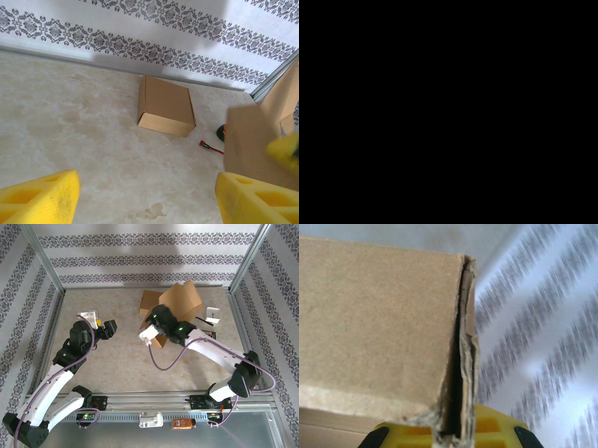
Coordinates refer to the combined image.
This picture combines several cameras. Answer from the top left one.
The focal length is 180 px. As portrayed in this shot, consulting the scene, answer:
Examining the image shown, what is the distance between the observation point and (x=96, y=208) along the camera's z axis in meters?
0.330

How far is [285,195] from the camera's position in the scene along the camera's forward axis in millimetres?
68

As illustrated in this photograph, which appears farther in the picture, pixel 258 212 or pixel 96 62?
pixel 96 62

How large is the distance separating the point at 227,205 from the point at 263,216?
0.026m

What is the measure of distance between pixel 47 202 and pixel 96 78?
513 millimetres

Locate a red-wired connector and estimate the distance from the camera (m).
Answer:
[209, 147], 0.520 m

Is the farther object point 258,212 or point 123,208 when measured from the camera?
point 123,208

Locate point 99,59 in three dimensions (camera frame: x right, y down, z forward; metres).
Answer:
(-0.151, -0.175, 0.595)

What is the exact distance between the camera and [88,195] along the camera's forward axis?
1.111ft

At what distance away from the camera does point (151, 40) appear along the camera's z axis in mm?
578

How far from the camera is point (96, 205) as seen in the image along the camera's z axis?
0.333m

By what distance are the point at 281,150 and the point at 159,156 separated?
28.4 cm

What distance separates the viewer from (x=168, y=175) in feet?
1.395

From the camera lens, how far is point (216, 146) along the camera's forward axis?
0.545 meters

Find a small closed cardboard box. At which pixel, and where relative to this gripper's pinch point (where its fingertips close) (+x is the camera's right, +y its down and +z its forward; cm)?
(166, 105), offset (5.3, -5.6, 40.7)

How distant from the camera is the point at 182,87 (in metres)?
0.585

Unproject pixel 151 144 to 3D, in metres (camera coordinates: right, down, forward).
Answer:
(0.012, 0.079, 0.464)

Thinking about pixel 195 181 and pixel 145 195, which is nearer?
pixel 145 195

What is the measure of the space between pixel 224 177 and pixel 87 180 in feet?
1.068
